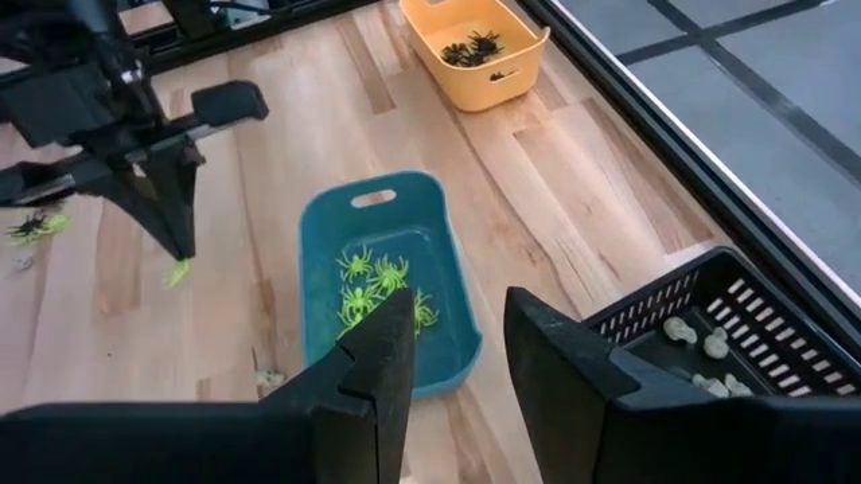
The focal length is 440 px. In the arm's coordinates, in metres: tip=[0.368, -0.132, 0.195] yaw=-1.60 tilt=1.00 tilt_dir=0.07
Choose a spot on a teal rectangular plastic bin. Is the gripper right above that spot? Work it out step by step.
Teal rectangular plastic bin: pixel (322, 230)
Going straight down, the gripper lands at: (492, 457)
Offset right in the image ≈ -0.112 m
Offset up in the image ≈ 0.148 m
Image right, in the arm's axes = (cos(yaw), sin(yaw)) = (cos(-1.60), sin(-1.60)) = (-0.029, -1.000)
Image up, in the arm's axes = (-sin(yaw), cos(yaw)) = (1.000, -0.029)
Move = offset right × image right + offset up × image up = -0.112 × (-0.029, -1.000) + 0.148 × (1.000, -0.029) = (0.151, 0.108) m
New position = tip + move = (0.368, -0.132) + (0.151, 0.108) = (0.519, -0.024) m
Length of the move = √(0.151² + 0.108²) = 0.186 m
Lined up (within 0.02 m)? 0.186 ≥ 0.02, so no
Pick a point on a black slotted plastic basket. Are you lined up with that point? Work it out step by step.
Black slotted plastic basket: pixel (754, 303)
Going straight down, the gripper lands at: (492, 457)
Offset right in the image ≈ 0.159 m
Offset up in the image ≈ 0.072 m
Image right, in the arm's axes = (cos(yaw), sin(yaw)) = (cos(-1.60), sin(-1.60)) = (-0.029, -1.000)
Image up, in the arm's axes = (-sin(yaw), cos(yaw)) = (1.000, -0.029)
Move = offset right × image right + offset up × image up = 0.159 × (-0.029, -1.000) + 0.072 × (1.000, -0.029) = (0.067, -0.161) m
New position = tip + move = (0.368, -0.132) + (0.067, -0.161) = (0.435, -0.293) m
Length of the move = √(0.067² + (-0.161)²) = 0.174 m
Lined up (within 0.02 m)? 0.174 ≥ 0.02, so no
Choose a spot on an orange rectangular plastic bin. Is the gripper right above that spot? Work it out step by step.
Orange rectangular plastic bin: pixel (523, 61)
Going straight down, the gripper lands at: (492, 457)
Offset right in the image ≈ 0.054 m
Offset up in the image ≈ 0.307 m
Image right, in the arm's axes = (cos(yaw), sin(yaw)) = (cos(-1.60), sin(-1.60)) = (-0.029, -1.000)
Image up, in the arm's axes = (-sin(yaw), cos(yaw)) = (1.000, -0.029)
Move = offset right × image right + offset up × image up = 0.054 × (-0.029, -1.000) + 0.307 × (1.000, -0.029) = (0.305, -0.063) m
New position = tip + move = (0.368, -0.132) + (0.305, -0.063) = (0.673, -0.195) m
Length of the move = √(0.305² + (-0.063)²) = 0.311 m
Lined up (within 0.02 m)? 0.311 ≥ 0.02, so no
